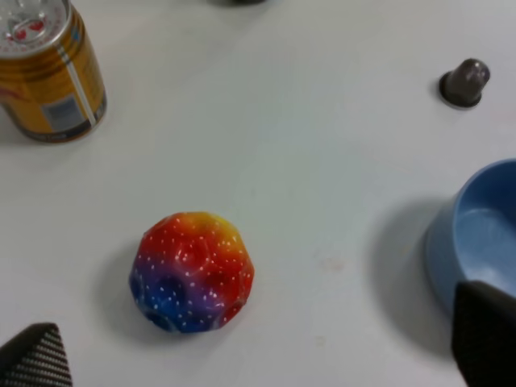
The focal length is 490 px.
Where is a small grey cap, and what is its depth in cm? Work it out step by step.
Location: (461, 86)
Endpoints: (453, 105), (473, 59)
Span in the image = sqrt((473 - 453)^2 + (105 - 59)^2) = 50 px
Real span ≈ 3.8 cm
Depth = focal length * real span / span in the image = 490 * 3.8 / 50 = 37.2 cm
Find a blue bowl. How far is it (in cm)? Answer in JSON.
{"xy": [472, 234], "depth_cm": 33.5}
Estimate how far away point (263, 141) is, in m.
0.365
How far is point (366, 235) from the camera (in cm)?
33.6
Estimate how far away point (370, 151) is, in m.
0.369
